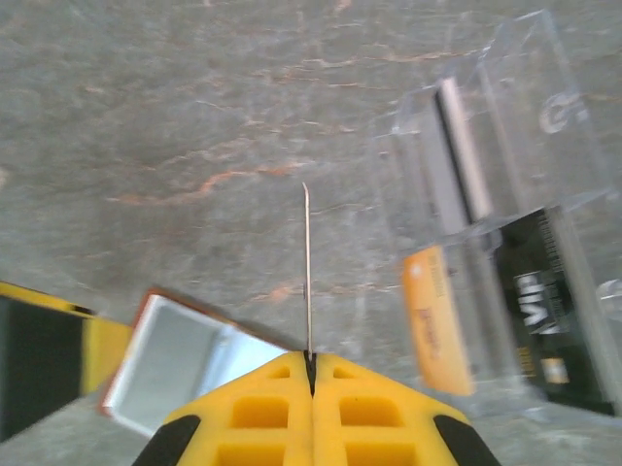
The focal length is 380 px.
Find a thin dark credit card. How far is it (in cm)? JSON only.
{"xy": [556, 361], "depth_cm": 17.8}
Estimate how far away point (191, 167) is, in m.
0.332
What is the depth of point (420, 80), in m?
0.305
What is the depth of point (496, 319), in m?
0.256
